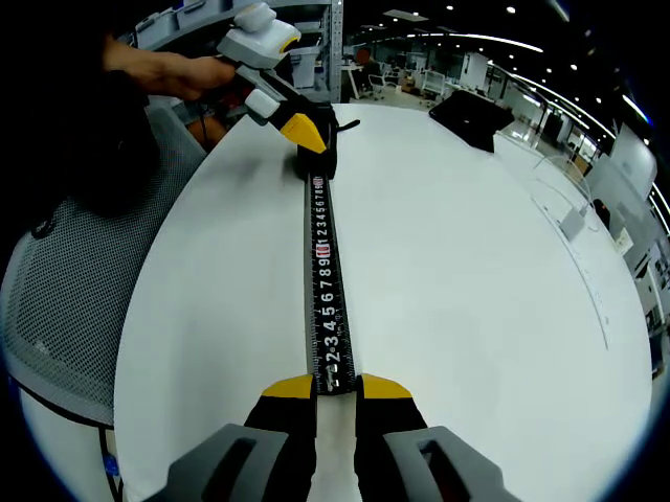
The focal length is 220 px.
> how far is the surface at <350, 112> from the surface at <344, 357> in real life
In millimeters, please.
Around 527 mm
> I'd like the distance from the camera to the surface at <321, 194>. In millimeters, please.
Around 211 mm
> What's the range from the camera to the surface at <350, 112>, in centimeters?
Around 43.7 cm
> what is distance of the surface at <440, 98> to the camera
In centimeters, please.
Around 314.6 cm
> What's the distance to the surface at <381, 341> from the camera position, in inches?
Around 5.6 in
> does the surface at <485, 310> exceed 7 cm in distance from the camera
Yep
